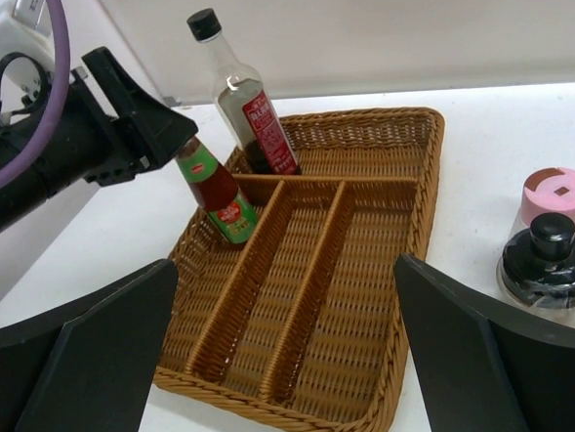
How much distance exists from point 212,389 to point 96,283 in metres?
0.333

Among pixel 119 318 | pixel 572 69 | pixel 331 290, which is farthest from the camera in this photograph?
pixel 572 69

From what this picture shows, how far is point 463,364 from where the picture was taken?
0.086 m

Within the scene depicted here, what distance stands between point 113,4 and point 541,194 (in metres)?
0.851

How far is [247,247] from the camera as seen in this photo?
0.436 metres

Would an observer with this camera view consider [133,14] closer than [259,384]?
No

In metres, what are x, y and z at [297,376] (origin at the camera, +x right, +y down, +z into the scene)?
(0.010, 0.156, 0.370)

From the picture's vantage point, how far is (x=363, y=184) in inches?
17.45

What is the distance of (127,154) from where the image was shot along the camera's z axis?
1.029ft

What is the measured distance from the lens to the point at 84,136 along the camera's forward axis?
11.52 inches

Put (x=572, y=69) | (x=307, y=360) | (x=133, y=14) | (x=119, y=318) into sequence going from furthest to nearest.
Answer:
(x=133, y=14), (x=572, y=69), (x=307, y=360), (x=119, y=318)

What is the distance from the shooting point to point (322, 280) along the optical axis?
0.413m

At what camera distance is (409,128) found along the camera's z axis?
19.62 inches

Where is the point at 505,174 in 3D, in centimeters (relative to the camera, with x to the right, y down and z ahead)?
(25.9, -4.9, 44.8)

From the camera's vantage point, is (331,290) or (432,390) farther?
(331,290)

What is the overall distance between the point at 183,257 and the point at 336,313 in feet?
0.661

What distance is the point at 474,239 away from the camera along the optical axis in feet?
1.339

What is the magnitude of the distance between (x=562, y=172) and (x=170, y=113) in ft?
1.107

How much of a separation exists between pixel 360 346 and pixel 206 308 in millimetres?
194

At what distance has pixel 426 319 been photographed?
0.112 metres

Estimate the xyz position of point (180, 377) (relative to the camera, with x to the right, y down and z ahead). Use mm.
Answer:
(-101, 153, 363)

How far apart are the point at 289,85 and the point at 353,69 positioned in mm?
144

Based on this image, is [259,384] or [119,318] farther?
[259,384]
